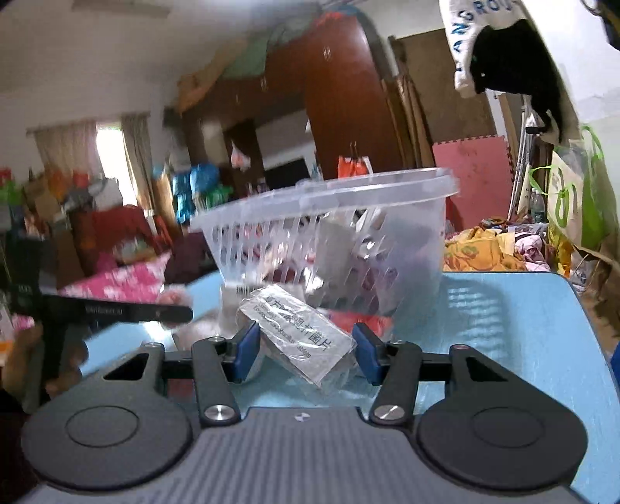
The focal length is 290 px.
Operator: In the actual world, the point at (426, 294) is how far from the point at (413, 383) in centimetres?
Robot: About 19 centimetres, straight-line.
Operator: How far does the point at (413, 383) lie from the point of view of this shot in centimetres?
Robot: That's 7 centimetres.
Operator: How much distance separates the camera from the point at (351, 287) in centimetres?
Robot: The depth is 26 centimetres.
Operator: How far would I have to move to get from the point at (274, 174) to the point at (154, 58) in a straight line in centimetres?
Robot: It's about 246 centimetres.
